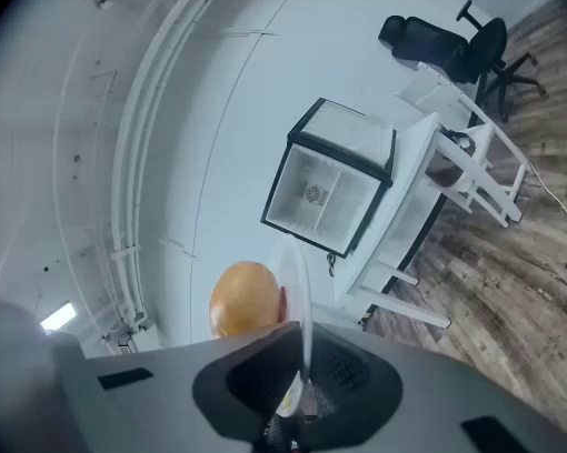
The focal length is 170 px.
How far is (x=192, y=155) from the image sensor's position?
1602 mm

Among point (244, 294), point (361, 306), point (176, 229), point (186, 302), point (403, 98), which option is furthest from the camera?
point (186, 302)

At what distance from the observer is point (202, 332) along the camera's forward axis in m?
2.300

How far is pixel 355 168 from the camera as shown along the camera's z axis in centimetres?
65.5

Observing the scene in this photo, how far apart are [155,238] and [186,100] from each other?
1.691 metres

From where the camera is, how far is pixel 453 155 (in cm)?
45.6

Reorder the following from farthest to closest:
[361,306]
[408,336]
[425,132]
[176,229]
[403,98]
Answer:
[176,229] > [361,306] > [408,336] > [403,98] > [425,132]

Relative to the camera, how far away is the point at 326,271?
59.24 inches

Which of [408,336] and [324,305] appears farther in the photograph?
[324,305]

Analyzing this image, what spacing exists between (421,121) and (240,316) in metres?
0.888

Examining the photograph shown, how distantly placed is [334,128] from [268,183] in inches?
33.67

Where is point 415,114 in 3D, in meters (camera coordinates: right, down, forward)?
(0.956, -0.873, 0.922)

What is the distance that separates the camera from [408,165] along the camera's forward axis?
52.3 cm

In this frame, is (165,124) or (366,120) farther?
(165,124)

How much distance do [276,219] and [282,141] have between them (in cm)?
82.6

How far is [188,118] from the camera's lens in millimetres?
1510

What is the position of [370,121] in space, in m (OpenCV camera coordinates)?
(0.444, -0.568, 0.746)

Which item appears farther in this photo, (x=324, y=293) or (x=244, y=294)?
(x=324, y=293)

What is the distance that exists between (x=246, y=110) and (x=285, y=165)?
1052 mm

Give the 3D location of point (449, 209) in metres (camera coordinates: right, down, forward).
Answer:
(1.337, -0.169, 0.989)

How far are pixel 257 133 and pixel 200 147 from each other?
617 millimetres

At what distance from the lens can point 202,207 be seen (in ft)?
5.624

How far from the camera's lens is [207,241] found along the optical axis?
71.21 inches
